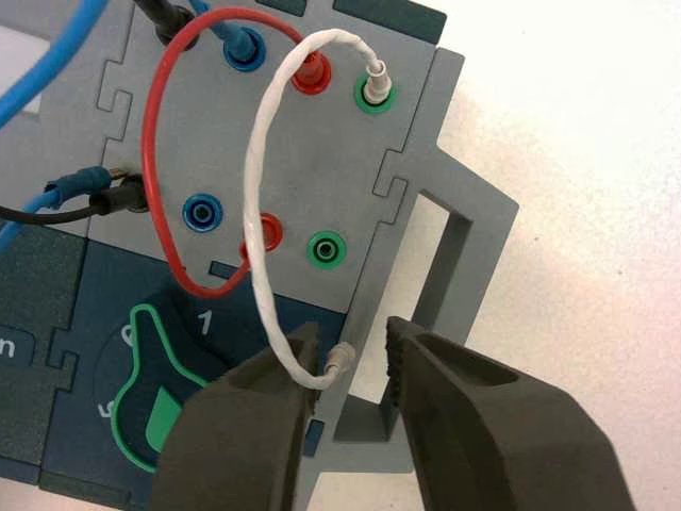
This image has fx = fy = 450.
hey which is further back, the spot at [31, 413] or the spot at [276, 385]
the spot at [31, 413]
hey which is further back, the free green socket at [327, 250] or the spot at [671, 54]
the spot at [671, 54]
hey which is further back, the spot at [480, 111] or the spot at [502, 428]
the spot at [480, 111]
What's the camera's distance to the spot at [61, 253]?
0.160m
Where along the depth axis is the spot at [199, 310], counting from the camera?
0.167m
